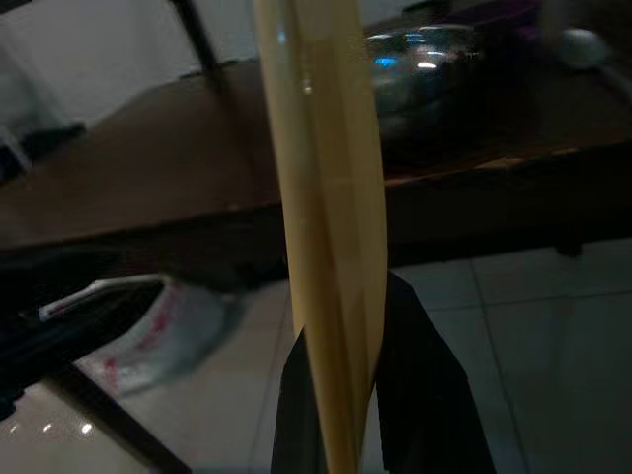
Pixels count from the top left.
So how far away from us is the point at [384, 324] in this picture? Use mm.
74
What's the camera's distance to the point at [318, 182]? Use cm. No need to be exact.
7
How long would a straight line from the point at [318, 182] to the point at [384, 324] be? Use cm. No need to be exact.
3
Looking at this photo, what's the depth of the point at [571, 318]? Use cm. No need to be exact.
89
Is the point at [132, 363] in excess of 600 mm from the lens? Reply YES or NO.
YES
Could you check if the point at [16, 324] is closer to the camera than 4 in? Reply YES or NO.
NO
